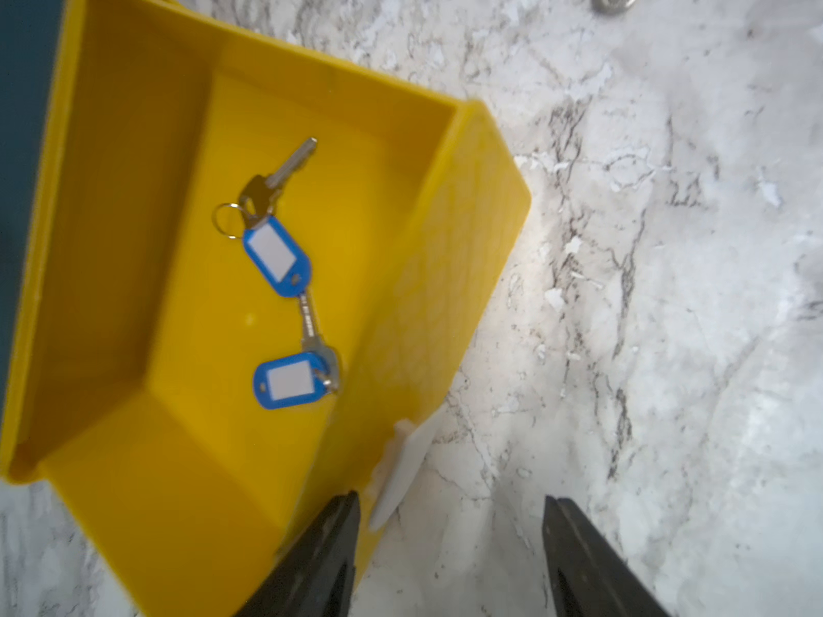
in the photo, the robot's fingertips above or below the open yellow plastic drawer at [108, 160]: below
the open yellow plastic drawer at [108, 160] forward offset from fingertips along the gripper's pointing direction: 0.111 metres
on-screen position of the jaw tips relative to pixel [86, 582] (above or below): above
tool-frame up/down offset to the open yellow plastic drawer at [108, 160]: up: 0.075 metres
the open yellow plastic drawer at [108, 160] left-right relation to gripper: left
